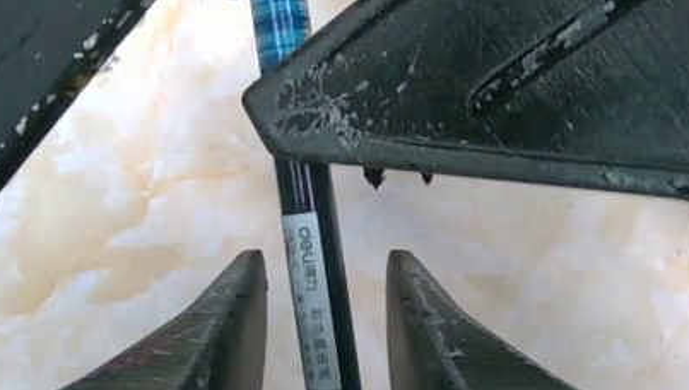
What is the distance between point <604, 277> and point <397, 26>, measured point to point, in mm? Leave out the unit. 181
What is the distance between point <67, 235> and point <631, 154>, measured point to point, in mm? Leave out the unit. 160
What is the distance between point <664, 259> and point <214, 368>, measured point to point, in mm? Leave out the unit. 224
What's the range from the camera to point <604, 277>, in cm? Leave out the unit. 26.3
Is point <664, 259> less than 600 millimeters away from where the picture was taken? yes
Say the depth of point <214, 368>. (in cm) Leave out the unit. 8.9
